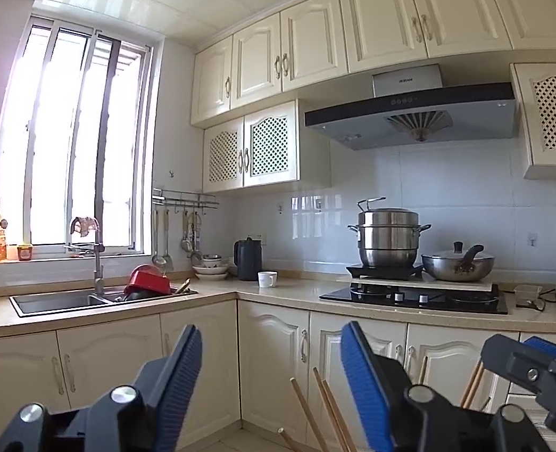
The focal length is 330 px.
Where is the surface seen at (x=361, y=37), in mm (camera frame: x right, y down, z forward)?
(354, -809, 1201)

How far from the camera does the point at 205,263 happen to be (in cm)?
177.8

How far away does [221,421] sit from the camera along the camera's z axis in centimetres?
130.6

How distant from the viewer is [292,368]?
122.0 centimetres

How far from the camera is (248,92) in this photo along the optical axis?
1590 mm

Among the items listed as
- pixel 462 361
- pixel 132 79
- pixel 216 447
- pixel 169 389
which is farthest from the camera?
pixel 132 79

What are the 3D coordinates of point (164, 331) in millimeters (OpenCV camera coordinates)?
(-422, 388, 1125)

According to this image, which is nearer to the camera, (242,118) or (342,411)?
(342,411)

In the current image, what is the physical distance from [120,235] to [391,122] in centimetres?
146.5

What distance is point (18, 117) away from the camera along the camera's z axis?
3.706 feet

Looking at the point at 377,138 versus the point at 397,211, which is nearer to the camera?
the point at 397,211

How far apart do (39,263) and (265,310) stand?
3.455 feet

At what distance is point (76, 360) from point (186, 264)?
104.1cm

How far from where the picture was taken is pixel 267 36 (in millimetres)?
1512

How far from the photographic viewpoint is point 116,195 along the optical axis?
64.80 inches

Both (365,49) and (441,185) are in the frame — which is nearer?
(365,49)

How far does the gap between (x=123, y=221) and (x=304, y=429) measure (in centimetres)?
139.9

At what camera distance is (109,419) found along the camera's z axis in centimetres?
6.1

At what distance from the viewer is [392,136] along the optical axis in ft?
4.498

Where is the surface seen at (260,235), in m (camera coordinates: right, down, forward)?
(-0.105, 0.054, 1.966)

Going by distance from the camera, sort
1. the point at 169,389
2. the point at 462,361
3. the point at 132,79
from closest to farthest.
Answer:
the point at 169,389 < the point at 462,361 < the point at 132,79

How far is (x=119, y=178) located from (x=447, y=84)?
170.5 centimetres

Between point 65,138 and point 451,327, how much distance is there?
183.5 centimetres
